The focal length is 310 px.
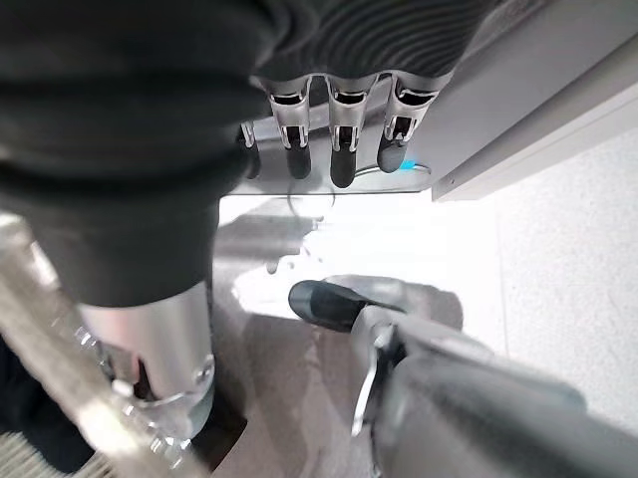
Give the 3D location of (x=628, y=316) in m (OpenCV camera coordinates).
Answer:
(0.497, 0.095, 0.477)

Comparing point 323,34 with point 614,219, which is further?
point 614,219

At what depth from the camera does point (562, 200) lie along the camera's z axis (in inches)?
19.27

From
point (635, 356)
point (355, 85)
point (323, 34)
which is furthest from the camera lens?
point (635, 356)

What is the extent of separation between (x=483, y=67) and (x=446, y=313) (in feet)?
1.245

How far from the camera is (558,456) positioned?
0.102m

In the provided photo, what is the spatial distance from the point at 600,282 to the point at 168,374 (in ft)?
2.065

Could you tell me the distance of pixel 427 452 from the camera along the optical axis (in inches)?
5.55

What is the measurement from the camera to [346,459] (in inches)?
19.17

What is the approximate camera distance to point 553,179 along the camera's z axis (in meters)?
0.492

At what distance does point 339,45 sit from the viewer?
0.070m

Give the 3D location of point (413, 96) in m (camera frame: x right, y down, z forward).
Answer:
(0.039, -0.057, 0.114)

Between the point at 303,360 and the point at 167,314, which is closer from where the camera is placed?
the point at 167,314

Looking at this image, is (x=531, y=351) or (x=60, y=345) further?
(x=531, y=351)

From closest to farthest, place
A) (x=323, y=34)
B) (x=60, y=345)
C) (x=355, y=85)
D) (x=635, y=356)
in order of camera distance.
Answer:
(x=323, y=34)
(x=355, y=85)
(x=60, y=345)
(x=635, y=356)

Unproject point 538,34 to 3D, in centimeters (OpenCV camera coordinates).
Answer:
(12.7, -11.9, 16.9)

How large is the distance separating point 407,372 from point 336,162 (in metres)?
0.126

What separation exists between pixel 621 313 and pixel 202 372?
2.114ft

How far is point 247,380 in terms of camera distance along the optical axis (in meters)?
0.504

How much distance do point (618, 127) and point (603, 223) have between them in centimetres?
31.0

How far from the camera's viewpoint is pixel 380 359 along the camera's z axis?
0.691 feet

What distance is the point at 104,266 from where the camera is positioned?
2.40 inches

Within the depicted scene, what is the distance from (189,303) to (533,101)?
0.278 meters
